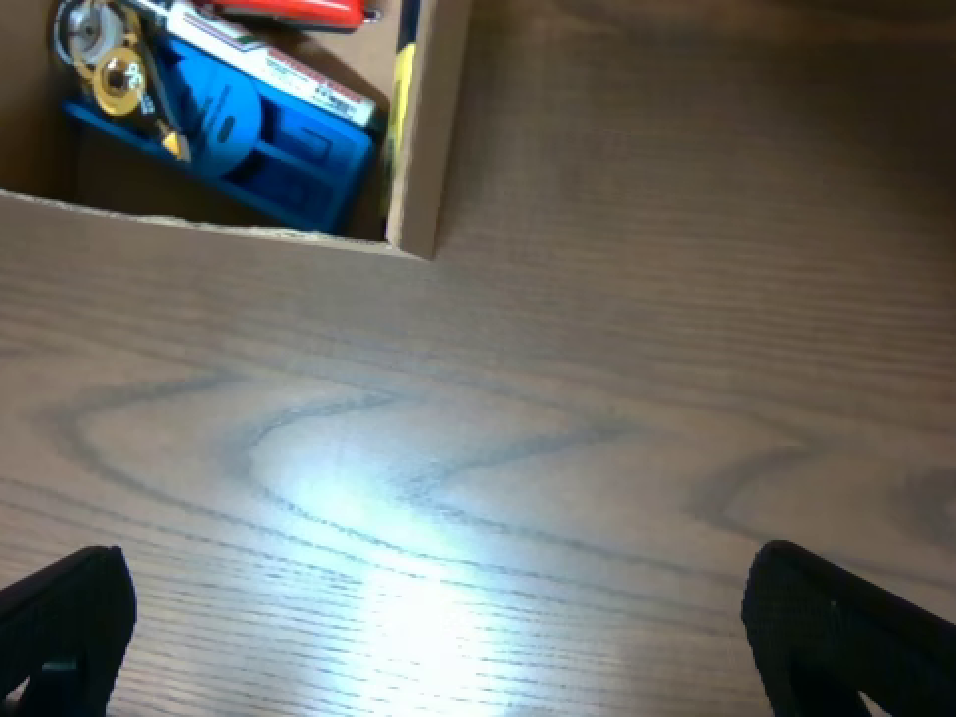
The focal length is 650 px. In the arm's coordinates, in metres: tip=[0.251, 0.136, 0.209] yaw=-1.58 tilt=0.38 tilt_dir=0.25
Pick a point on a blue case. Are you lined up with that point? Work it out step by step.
Blue case: at (283, 156)
Spot straight below the gripper: (483, 400)
Gap right in the picture: about -0.088 m
Gap up in the picture: about 0.112 m
Picture right, in the arm's axes = (cos(yaw), sin(yaw)) = (cos(-1.58), sin(-1.58)) = (-0.009, -1.000)
Picture up, in the arm's axes = (-sin(yaw), cos(yaw)) = (1.000, -0.009)
Move = gap right * picture right + gap up * picture up = -0.088 * (-0.009, -1.000) + 0.112 * (1.000, -0.009) = (0.113, 0.087) m
Target = tip + move = (0.251, 0.136) + (0.113, 0.087) = (0.364, 0.223) m
Length of the move = sqrt(0.113^2 + 0.087^2) = 0.143 m
Lined up (within 0.02 m)? 0.143 >= 0.02, so no
